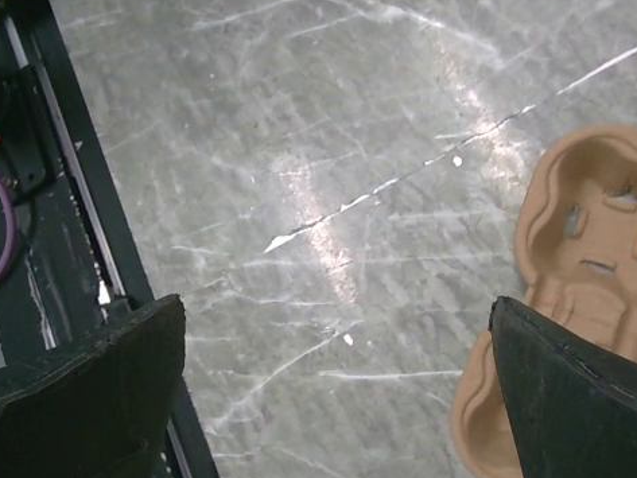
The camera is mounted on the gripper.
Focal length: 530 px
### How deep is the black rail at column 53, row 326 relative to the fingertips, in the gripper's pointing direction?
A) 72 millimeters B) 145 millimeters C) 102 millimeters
B)

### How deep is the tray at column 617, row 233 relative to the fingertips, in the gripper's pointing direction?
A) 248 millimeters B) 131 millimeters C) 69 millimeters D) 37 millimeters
B)

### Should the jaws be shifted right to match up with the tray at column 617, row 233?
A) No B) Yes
B)

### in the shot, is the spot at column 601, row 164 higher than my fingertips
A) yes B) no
A)

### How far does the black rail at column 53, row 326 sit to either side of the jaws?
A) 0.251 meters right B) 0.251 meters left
B)

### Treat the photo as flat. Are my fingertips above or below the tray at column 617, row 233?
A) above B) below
B)

